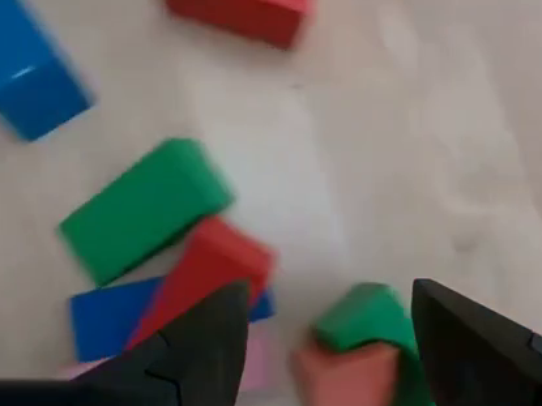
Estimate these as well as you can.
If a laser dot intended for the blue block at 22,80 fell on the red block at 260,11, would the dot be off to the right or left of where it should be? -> Right.
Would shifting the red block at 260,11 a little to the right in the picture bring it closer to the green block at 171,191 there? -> No.
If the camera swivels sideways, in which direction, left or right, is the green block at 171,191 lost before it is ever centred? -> Right.
